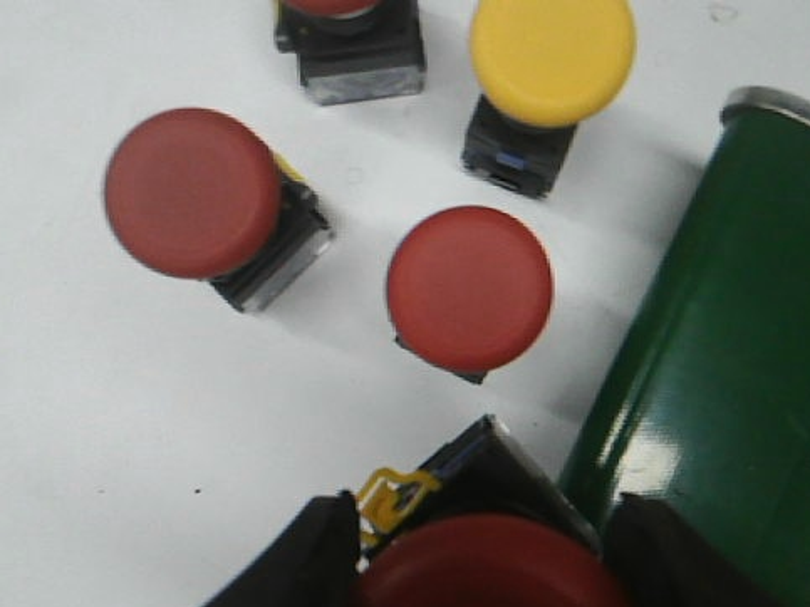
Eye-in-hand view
Query: From the camera's view, does putting your hand on the right side of the red button located at [190, 191] and pushing move the red button located at [190, 191] toward the yellow button located at [552, 59]? Return JSON.
Result: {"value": "no"}
Query: The red button located at [190, 191] never gets reached by a sideways scan starting at the image centre if the scan goes which way, left or right? Return JSON.
Result: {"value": "right"}
